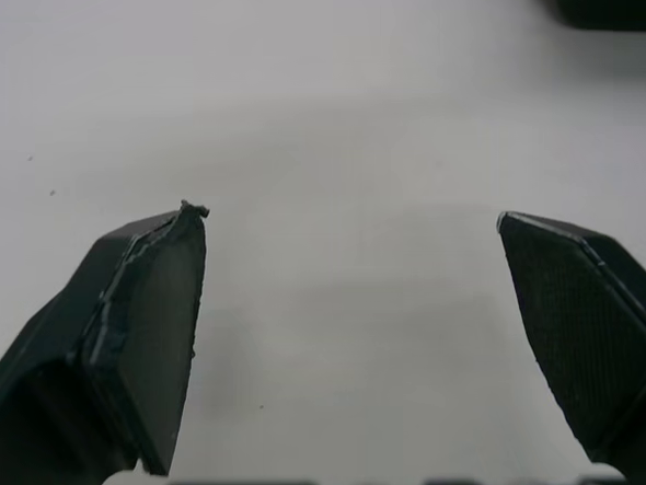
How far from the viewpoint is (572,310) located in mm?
71

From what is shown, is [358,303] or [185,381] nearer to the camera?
[185,381]

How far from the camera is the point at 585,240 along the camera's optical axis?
2.71 inches

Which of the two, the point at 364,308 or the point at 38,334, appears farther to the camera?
the point at 364,308

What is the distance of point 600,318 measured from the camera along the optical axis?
0.064 m

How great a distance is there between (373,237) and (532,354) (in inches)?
2.10

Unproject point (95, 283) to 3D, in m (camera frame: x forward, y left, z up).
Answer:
(0.062, 0.033, -0.006)

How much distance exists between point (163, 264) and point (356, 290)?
0.057m

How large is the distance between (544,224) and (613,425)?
35mm

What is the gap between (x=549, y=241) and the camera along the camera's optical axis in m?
0.077

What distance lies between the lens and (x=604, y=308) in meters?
0.063

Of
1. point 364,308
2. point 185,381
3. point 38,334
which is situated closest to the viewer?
point 38,334

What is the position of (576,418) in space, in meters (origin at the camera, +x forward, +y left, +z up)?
(0.071, -0.043, -0.030)

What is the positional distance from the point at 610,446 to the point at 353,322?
0.061 meters

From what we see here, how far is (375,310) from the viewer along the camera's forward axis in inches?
4.37

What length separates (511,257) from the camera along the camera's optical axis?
93mm

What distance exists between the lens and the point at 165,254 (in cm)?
7.4

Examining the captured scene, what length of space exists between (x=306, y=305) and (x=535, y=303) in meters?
0.057

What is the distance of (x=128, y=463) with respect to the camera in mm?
65

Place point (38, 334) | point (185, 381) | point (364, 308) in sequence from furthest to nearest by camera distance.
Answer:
point (364, 308) → point (185, 381) → point (38, 334)

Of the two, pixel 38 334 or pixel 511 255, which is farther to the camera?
pixel 511 255

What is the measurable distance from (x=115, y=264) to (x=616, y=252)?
0.254 ft

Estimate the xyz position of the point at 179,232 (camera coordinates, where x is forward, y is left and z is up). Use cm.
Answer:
(8.2, 2.7, 0.2)
